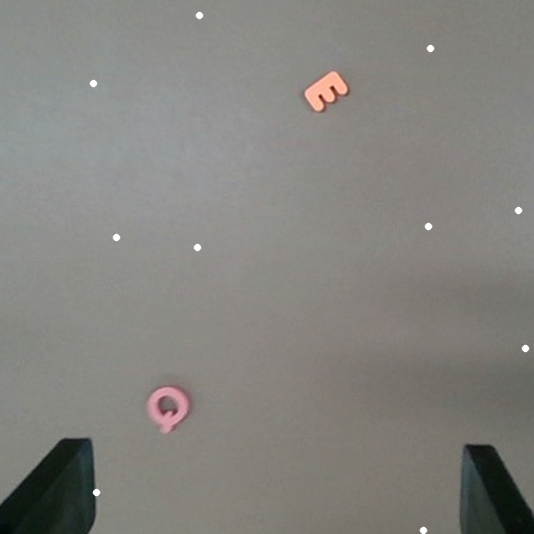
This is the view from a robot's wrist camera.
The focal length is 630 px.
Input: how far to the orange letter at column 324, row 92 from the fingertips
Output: 0.385 meters
